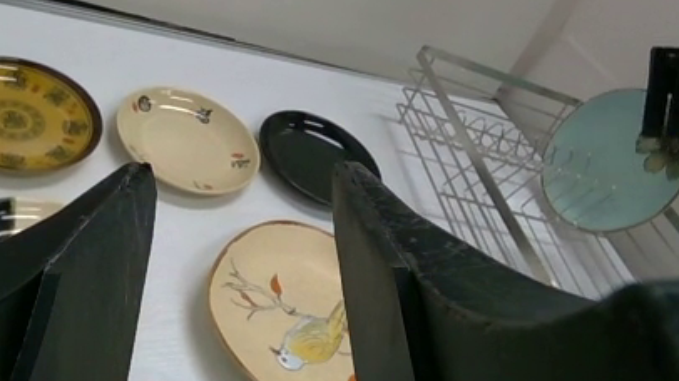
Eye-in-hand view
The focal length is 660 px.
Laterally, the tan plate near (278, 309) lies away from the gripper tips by 1.7 centimeters to the right.
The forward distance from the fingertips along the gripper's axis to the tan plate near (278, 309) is 12.3 centimeters.
